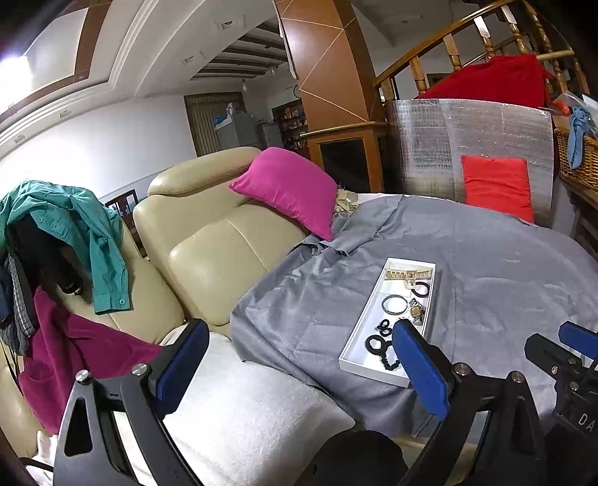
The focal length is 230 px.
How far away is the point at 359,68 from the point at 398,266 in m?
1.05

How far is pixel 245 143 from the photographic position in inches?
164.17

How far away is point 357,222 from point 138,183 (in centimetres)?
387.0

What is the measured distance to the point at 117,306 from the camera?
1.612 ft

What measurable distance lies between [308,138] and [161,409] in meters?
1.37

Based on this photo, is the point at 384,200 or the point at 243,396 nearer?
the point at 243,396

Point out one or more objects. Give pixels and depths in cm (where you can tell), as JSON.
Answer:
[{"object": "tray", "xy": [374, 374], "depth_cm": 34.8}, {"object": "clip", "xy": [407, 275], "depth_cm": 53.8}, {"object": "beige leather sofa", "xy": [209, 258], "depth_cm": 66.7}, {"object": "pink pillow", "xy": [288, 191], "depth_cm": 76.2}, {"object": "bangle", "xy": [394, 304]}]

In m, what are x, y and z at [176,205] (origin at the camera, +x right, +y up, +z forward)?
(-0.427, 0.179, 0.710)

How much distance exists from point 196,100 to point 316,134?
4.10 m

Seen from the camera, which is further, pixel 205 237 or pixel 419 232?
pixel 419 232

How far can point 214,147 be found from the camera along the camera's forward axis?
4.20 meters

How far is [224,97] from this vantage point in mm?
4030

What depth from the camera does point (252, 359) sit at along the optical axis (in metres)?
0.49

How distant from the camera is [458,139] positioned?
89.4cm

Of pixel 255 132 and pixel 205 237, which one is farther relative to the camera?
pixel 255 132

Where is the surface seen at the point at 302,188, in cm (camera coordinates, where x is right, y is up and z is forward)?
(1.4, 24.5, 80.4)

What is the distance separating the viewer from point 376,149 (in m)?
1.05

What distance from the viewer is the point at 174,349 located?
84mm
